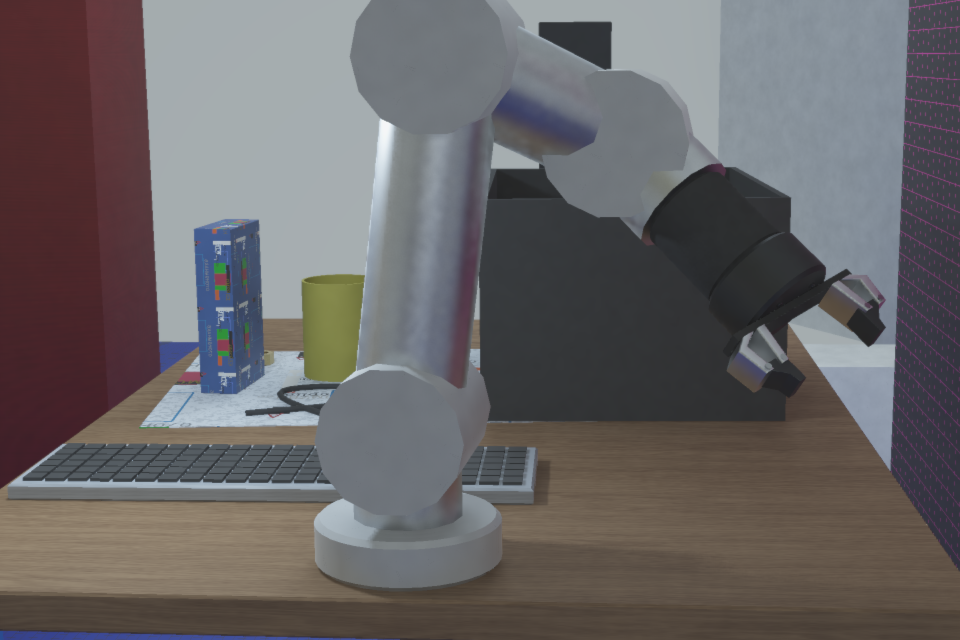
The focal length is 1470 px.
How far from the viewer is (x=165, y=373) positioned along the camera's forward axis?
5.601 feet

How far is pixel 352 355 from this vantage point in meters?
1.646

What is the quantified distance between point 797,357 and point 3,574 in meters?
1.022

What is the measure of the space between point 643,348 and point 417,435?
501mm

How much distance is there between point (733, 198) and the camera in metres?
1.011

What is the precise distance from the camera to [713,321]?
1436 millimetres

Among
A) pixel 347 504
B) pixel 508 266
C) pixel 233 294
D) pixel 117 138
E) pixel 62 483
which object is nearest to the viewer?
pixel 347 504

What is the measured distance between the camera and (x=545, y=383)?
1.453 meters

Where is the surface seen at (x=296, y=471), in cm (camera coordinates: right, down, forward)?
(-15.4, 12.7, 123.5)

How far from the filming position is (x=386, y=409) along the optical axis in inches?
38.91

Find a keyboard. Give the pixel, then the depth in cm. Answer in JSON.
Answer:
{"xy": [238, 474], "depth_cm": 122.7}

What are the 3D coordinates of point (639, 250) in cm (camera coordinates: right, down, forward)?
(15.4, -6.7, 142.7)

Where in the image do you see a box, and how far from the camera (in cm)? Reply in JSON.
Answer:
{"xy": [229, 305], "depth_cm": 157.4}

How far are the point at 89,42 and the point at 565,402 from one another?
204.2cm

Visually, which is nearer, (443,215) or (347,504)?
(443,215)

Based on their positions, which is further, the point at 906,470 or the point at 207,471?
the point at 906,470

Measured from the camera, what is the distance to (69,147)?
318.5 centimetres

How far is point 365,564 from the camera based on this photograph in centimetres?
100.0

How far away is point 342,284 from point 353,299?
0.068 feet
